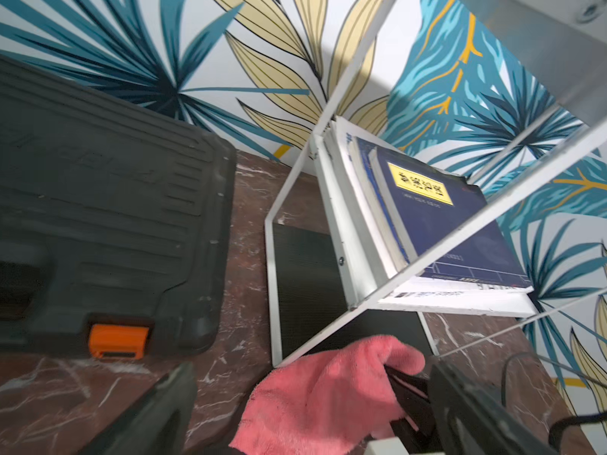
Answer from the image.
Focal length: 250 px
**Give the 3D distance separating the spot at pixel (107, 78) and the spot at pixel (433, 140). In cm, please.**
distance from the spot at pixel (107, 78) to the spot at pixel (433, 140) is roughly 63.7 cm

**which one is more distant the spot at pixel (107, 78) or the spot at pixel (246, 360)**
Ranking the spot at pixel (107, 78) and the spot at pixel (246, 360) by depth, the farther comes out as the spot at pixel (107, 78).

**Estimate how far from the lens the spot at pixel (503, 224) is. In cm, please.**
Looking through the camera, the spot at pixel (503, 224) is about 76.3 cm away.

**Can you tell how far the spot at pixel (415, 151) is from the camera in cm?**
Measured from the camera, the spot at pixel (415, 151) is 60.5 cm away.

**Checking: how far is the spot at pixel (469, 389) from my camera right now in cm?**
In this image, the depth of the spot at pixel (469, 389) is roughly 7.5 cm.

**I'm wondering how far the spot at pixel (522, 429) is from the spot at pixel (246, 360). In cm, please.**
Measured point to point, the spot at pixel (246, 360) and the spot at pixel (522, 429) are 27.8 cm apart.

